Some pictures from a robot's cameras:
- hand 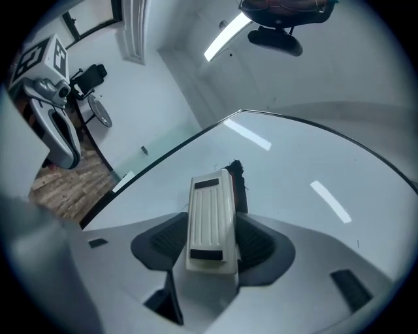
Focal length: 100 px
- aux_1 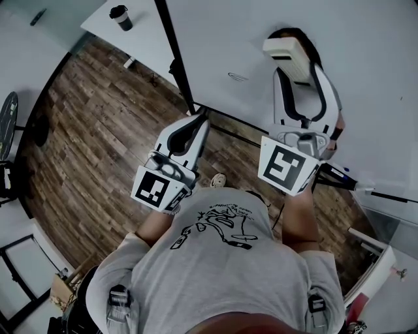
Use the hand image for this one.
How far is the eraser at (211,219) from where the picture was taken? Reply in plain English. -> 0.090 m or so.
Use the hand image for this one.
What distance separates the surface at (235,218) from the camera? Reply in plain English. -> I'd estimate 0.089 m.
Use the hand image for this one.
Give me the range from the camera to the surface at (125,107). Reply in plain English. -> It's 1.469 m away.
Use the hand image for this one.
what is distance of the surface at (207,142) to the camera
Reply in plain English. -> Somewhere near 0.264 m.
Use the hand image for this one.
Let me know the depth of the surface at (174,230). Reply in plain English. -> The surface at (174,230) sits about 0.072 m away.
